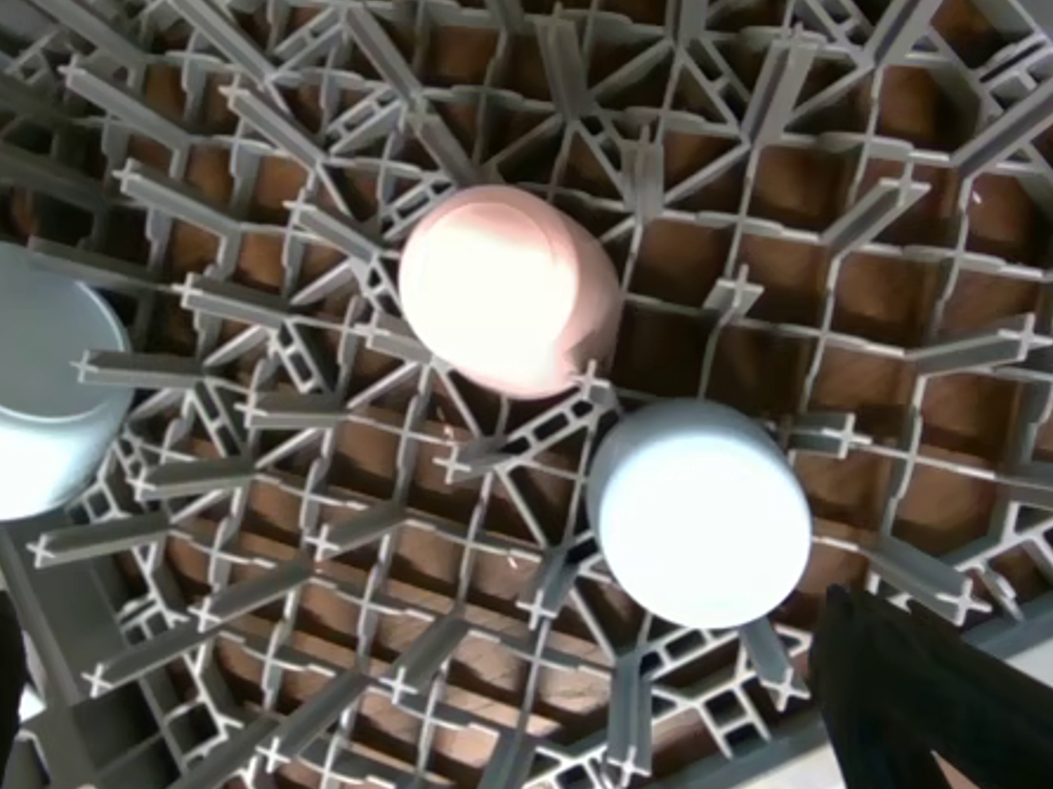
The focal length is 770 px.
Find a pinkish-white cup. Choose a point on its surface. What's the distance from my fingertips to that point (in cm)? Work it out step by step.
Where the fingertips would meet: at (421, 653), depth ≈ 9.5 cm
Pinkish-white cup: at (506, 272), depth ≈ 23.2 cm
Ahead = object depth - fingertip depth = 23.2 - 9.5 = 13.7 cm
Right of the fingertips ≈ 2.6 cm
Down from the fingertips ≈ -6.5 cm
Distance = √(ahead² + right² + down²) = √(13.7² + 2.6² + (-6.5)²) = 15.4 cm
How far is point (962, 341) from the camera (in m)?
0.25
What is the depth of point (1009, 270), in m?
0.28
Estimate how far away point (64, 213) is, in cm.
39.7
